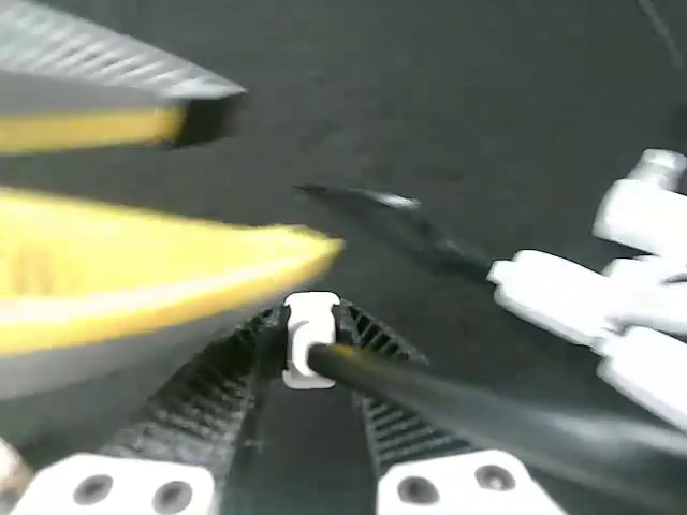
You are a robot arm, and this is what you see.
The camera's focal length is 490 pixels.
Who's closer to the camera, the surface at (457, 97) or the small white plug near (308, 341)?
A: the surface at (457, 97) B: the small white plug near (308, 341)
Answer: B
How far from the camera would you say the surface at (365, 418) is?
A: 3.7 in B: 1.8 in C: 7.7 in D: 0.8 in
Answer: A
does the camera sit more than 8.1 in from the surface at (287, 122)
A: Yes B: No
Answer: A
dist the small white plug near (308, 341) to the surface at (158, 306)?
A: 2.2 in B: 1.1 in C: 0.5 in D: 0.2 in
Answer: A
What's the straight distance from the surface at (351, 334) over to the surface at (287, 122)?
A: 8.4 in B: 1.1 in C: 4.3 in D: 2.2 in
Answer: A
Judging from the image, how far is the surface at (199, 176) from the surface at (365, 418)?
A: 2.6 in B: 9.0 in C: 4.9 in D: 16.7 in
Answer: B
